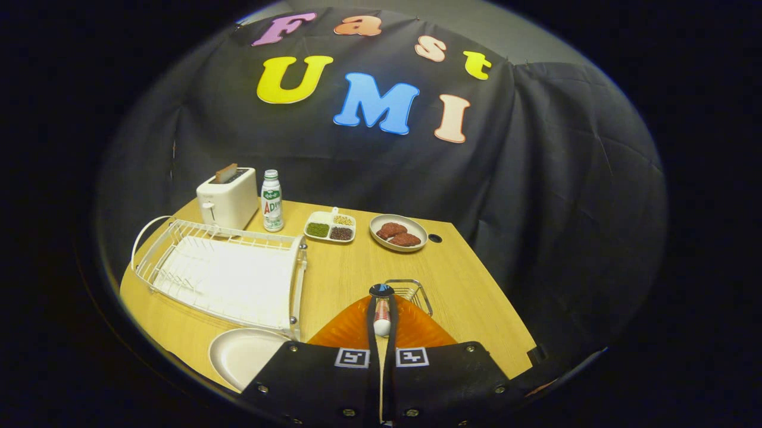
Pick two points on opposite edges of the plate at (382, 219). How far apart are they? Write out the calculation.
Actual size: about 19.1 cm
Edges: (369, 223), (425, 242)
Size in the image = sqrt((425 - 369)^2 + (242 - 223)^2) = 59 px
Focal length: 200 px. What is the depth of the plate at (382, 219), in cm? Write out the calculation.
Depth = focal length * actual size / size in the image = 200 * 19.1 / 59 = 64.7 cm
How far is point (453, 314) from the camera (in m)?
0.366
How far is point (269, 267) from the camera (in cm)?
37.0
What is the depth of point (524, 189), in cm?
78.7
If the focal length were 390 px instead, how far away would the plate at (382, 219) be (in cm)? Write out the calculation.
Depth = focal length * actual size / size in the image = 390 * 19.1 / 59 = 126.3 cm
